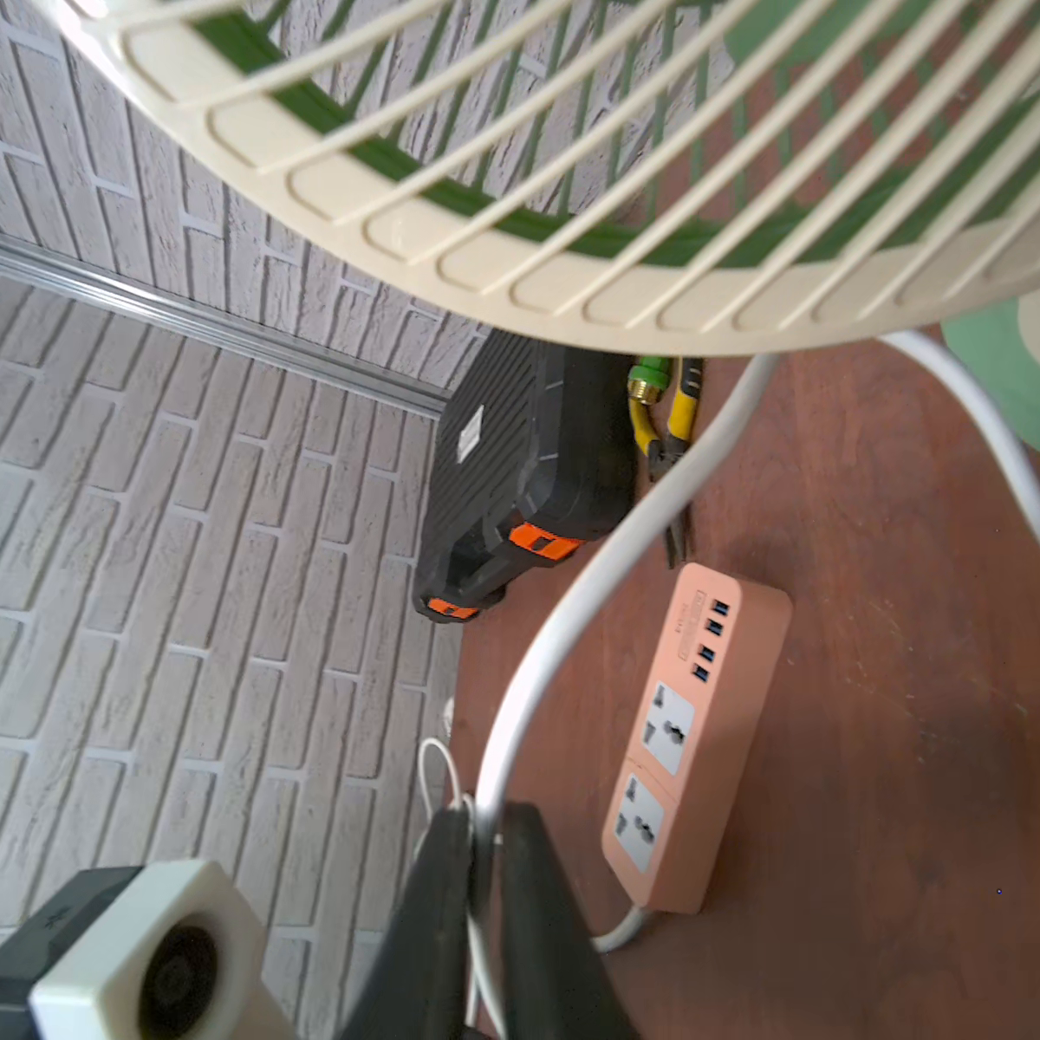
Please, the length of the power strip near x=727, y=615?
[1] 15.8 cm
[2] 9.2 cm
[1] 15.8 cm
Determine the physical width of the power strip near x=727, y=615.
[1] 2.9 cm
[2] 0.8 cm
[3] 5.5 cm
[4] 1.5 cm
[3] 5.5 cm
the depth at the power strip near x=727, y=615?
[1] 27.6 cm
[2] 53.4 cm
[1] 27.6 cm
